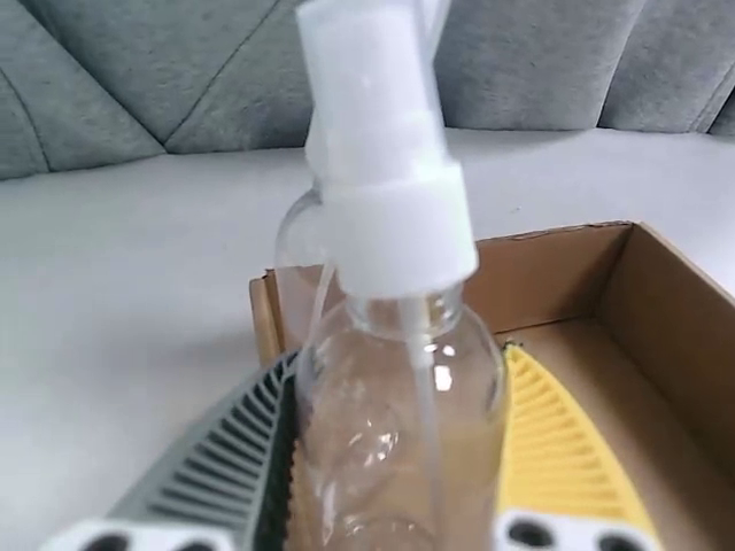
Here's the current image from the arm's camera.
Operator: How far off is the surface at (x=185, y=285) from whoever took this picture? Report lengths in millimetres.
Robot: Roughly 255 mm
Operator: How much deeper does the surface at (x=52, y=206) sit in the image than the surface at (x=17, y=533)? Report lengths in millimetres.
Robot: Roughly 146 mm
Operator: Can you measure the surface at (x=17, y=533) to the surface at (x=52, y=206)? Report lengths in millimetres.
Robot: Roughly 206 mm
